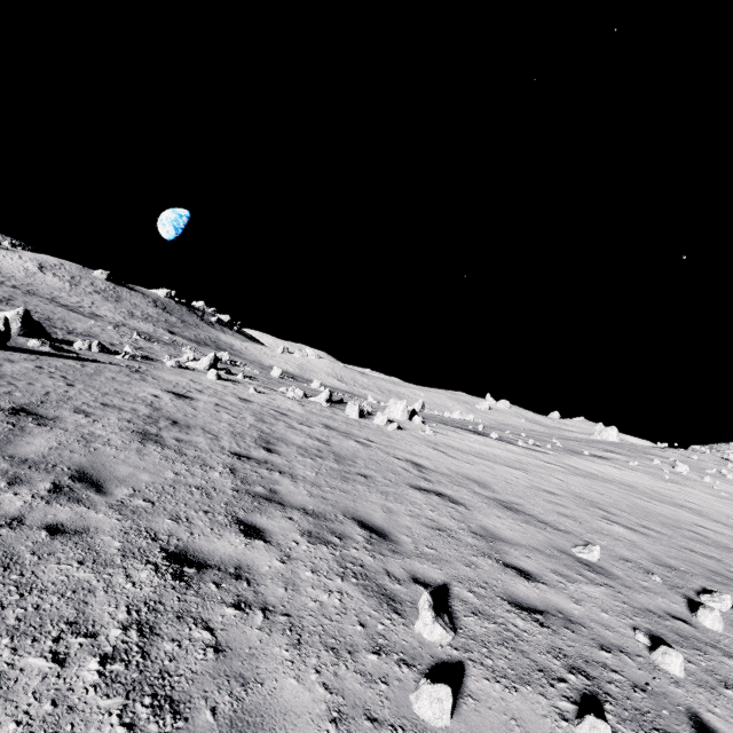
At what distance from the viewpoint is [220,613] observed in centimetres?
324

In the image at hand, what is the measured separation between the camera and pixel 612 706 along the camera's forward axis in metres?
3.35

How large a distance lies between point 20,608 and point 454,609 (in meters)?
4.02

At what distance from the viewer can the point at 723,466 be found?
2456 centimetres

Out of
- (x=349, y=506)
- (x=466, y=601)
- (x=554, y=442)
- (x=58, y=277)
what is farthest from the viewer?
(x=58, y=277)

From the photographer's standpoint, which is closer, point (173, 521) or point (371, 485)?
point (173, 521)

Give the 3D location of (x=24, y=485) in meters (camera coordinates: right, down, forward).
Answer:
(-4.18, 1.45, 4.48)

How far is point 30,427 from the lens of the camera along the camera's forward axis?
6.36m

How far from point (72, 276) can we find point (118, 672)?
3726 inches

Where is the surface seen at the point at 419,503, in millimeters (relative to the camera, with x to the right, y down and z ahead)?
(1117, 2871, 7688)

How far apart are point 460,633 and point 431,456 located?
29.8 feet

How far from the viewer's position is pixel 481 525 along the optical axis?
7.30 meters

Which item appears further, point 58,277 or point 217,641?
point 58,277

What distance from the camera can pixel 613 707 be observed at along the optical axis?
10.9 feet

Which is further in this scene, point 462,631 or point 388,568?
point 388,568

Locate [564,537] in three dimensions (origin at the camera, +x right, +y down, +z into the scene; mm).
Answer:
(4199, 3639, 7789)

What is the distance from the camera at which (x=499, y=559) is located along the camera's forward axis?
585 cm

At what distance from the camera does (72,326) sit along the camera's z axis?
2836cm

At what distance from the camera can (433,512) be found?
734 centimetres

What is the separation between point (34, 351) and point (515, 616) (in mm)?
17916

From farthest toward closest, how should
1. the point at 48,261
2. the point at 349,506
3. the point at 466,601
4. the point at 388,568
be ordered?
the point at 48,261, the point at 349,506, the point at 388,568, the point at 466,601

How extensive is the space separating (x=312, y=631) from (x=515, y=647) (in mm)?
2183

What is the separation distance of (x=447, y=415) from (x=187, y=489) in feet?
126
